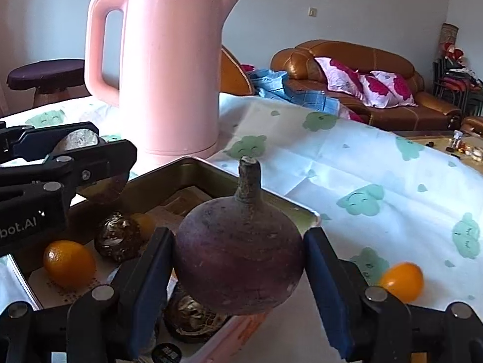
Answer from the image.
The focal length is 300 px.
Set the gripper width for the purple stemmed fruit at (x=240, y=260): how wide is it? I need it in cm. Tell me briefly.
The breadth of the purple stemmed fruit at (x=240, y=260) is about 4.7 cm.
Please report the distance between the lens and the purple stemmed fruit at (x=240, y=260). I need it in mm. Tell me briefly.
Measured from the camera, the purple stemmed fruit at (x=240, y=260) is 96 mm away.
